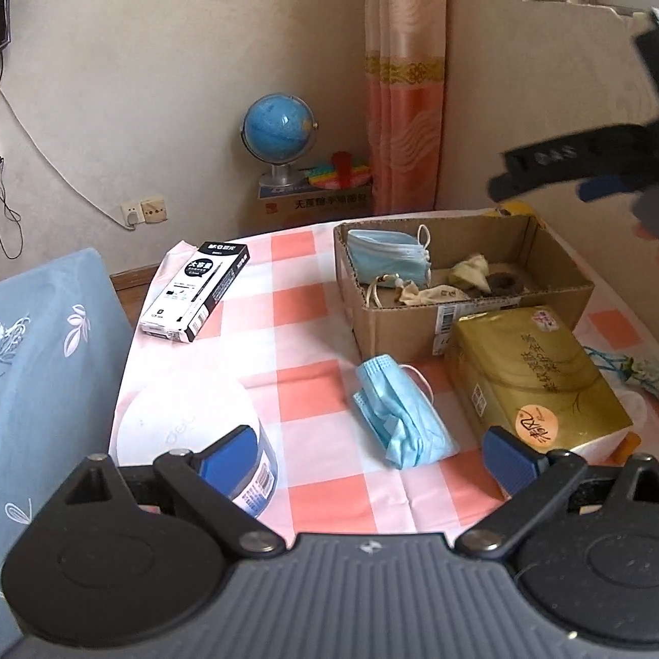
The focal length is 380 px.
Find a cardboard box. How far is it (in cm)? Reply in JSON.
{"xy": [178, 312], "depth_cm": 35.2}
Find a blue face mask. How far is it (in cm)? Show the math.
Location: (398, 412)
Endpoints: (374, 358), (426, 464)
Size in the image = √((426 - 374)² + (464 - 358)²) = 118 px
Actual size ≈ 8.6 cm
Distance = focal length × actual size / size in the image = 380 × 8.6 / 118 = 27.7 cm
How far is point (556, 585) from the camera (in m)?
0.05
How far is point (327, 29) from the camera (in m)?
0.85
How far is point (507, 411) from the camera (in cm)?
22.6
